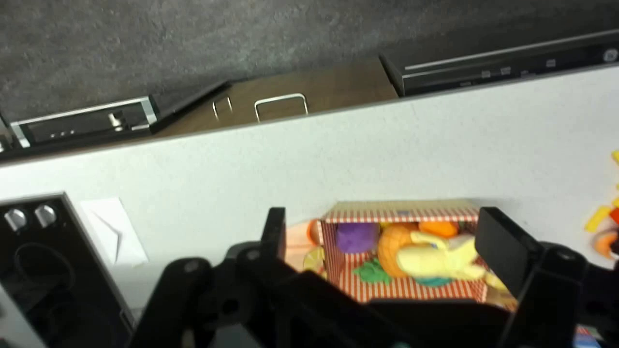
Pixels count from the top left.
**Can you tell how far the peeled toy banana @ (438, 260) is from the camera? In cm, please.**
52.5cm, roughly.

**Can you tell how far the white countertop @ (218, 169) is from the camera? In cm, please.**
68.0cm, roughly.

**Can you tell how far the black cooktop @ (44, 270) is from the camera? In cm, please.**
84.4cm, roughly.

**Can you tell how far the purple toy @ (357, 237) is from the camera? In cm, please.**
60.6cm, roughly.

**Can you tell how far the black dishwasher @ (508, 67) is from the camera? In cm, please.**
57.3cm, roughly.

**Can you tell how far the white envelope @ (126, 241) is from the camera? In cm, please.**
78.5cm, roughly.

